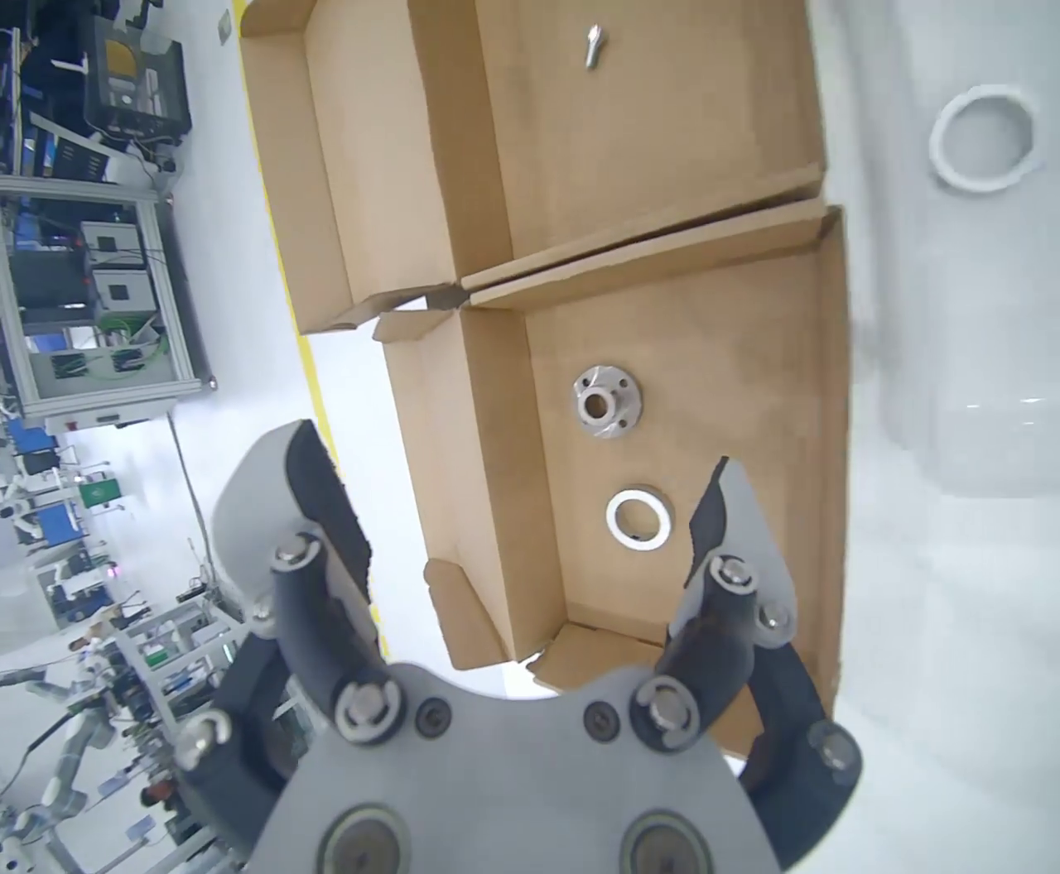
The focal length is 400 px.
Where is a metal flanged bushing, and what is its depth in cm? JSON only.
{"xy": [605, 392], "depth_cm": 28.2}
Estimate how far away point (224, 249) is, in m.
1.988
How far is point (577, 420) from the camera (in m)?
0.313
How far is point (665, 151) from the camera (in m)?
0.239
